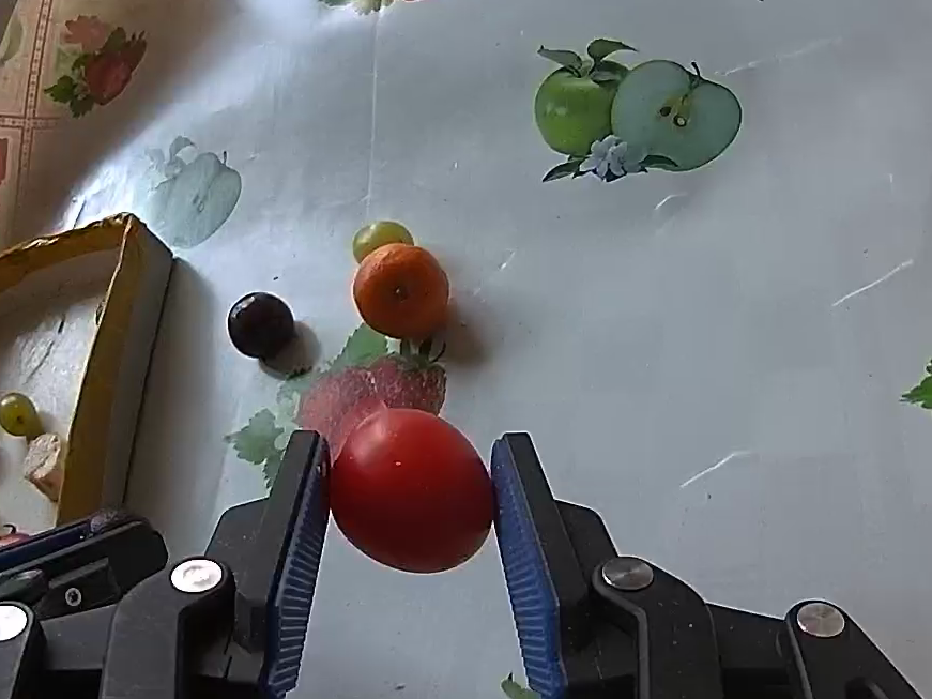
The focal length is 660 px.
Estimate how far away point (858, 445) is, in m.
0.158
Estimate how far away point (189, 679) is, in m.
0.063
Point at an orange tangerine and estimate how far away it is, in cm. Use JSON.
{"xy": [400, 289], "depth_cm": 24.1}
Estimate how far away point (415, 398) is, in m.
0.244
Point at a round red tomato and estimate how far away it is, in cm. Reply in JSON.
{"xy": [411, 489], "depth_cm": 11.2}
